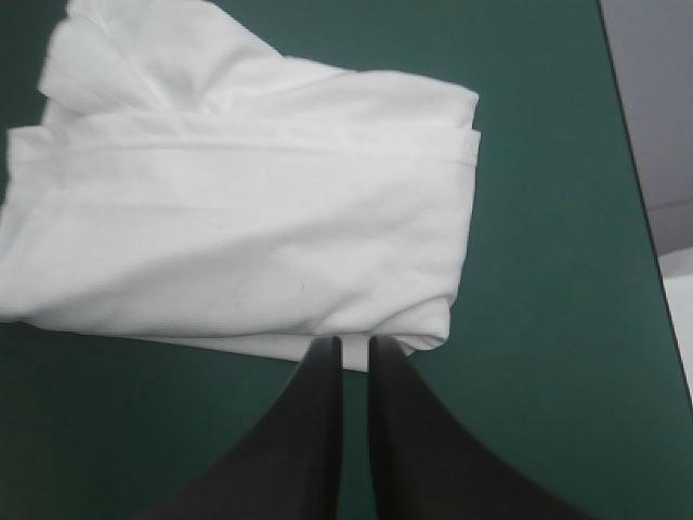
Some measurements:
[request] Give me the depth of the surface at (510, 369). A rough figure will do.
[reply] Roughly 12 inches.
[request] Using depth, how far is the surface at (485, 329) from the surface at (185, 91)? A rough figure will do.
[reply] Roughly 9 inches.
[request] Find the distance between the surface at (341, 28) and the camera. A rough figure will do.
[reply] Roughly 13 inches.
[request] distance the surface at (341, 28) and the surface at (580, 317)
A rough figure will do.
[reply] Roughly 9 inches.
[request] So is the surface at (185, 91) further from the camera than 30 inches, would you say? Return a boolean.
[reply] False
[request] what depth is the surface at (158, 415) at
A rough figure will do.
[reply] Roughly 13 inches.
